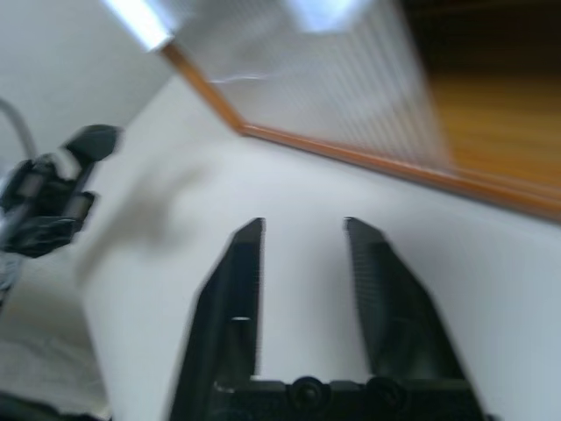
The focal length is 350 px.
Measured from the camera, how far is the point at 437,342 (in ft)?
0.225

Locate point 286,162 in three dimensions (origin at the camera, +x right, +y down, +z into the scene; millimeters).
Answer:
(11, -43, 328)

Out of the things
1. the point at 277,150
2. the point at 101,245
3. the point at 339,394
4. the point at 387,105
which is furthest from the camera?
the point at 101,245

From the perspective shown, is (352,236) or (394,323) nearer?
(394,323)

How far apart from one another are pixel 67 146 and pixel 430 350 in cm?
32.2

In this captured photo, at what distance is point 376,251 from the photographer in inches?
3.48

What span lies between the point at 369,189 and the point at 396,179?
0.021 m

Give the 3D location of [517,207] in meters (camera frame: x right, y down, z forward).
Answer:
(0.136, -0.001, 0.191)

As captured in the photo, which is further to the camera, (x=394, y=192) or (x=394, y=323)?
(x=394, y=192)

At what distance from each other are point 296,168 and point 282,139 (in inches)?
1.43

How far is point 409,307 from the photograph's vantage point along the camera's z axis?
0.243 feet

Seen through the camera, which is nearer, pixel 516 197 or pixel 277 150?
pixel 516 197

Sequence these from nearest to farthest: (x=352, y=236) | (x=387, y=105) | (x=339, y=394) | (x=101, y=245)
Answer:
(x=339, y=394) → (x=352, y=236) → (x=387, y=105) → (x=101, y=245)

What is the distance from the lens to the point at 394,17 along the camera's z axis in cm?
14.5

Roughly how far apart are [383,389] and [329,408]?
0.41 inches

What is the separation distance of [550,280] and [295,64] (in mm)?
181

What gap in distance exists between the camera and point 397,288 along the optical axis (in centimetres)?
7.8

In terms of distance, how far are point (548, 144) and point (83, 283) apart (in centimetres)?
47.0

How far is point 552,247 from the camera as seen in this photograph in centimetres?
17.2

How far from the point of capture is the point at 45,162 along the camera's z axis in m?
0.305

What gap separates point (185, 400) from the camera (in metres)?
0.060

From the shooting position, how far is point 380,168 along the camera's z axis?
257 mm

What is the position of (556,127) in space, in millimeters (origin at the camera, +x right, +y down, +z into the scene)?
(148, -43, 180)
